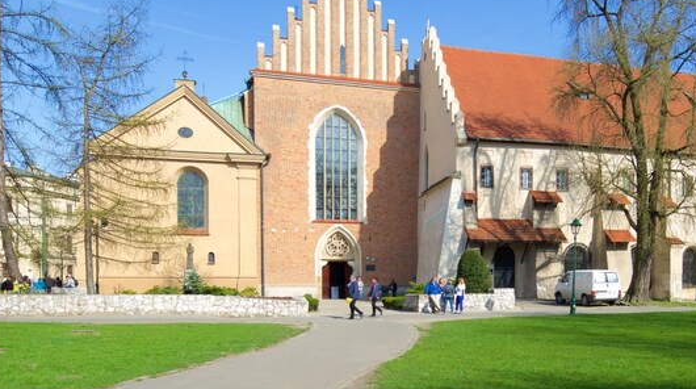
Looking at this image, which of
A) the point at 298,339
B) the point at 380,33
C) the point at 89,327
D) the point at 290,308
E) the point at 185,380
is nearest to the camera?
the point at 185,380

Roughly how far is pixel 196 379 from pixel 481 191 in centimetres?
3055

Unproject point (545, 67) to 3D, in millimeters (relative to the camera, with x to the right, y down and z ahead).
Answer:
(12188, -7835, 48927)

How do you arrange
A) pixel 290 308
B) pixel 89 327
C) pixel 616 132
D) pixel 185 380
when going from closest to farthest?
pixel 185 380 → pixel 89 327 → pixel 290 308 → pixel 616 132

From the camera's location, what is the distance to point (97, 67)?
37.5 metres

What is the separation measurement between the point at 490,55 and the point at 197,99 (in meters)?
17.5

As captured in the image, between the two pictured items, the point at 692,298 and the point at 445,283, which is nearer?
the point at 445,283

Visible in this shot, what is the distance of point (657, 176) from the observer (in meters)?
35.7

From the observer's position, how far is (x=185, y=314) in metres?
31.5

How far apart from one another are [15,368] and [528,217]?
32.0 meters

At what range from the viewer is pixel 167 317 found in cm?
3044

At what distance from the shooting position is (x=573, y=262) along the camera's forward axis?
41778 millimetres

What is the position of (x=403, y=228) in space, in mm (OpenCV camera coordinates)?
(3366, 1981, 48356)

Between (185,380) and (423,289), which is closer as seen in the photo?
(185,380)

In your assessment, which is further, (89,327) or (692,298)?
(692,298)

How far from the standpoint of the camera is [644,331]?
21.3 meters

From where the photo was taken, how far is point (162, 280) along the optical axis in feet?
145

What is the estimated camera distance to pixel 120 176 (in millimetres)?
40166

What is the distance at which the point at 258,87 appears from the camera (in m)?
46.6

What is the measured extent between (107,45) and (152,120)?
4.62 m

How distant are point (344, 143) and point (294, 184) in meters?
3.79

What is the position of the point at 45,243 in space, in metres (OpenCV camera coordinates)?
(-14.61, 2.37, 42.34)

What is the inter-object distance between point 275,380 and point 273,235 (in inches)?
1316
